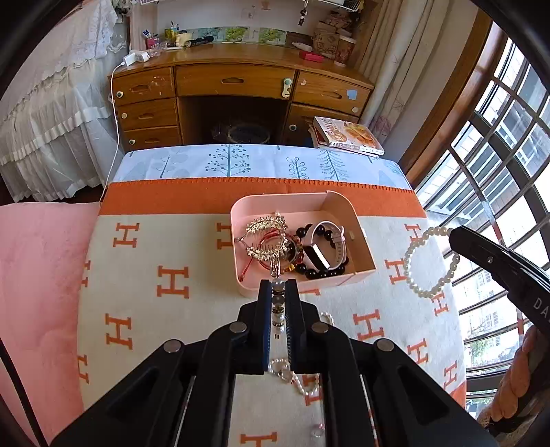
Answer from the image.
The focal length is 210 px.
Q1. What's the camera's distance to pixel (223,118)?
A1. 1.126 m

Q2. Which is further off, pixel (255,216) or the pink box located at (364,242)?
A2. pixel (255,216)

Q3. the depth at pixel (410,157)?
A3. 0.716 m

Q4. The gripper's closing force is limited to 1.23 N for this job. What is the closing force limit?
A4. 1.23 N

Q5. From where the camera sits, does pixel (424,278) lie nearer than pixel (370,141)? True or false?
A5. true

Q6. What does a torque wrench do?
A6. It tightens a bolt or nut to a chosen torque.

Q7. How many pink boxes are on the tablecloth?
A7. There is one pink box on the tablecloth.

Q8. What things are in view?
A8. Box of jewelry, bead strings, patterned cloth, wooden desk, books, curtains, window, gripper

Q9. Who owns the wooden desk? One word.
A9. Unknown

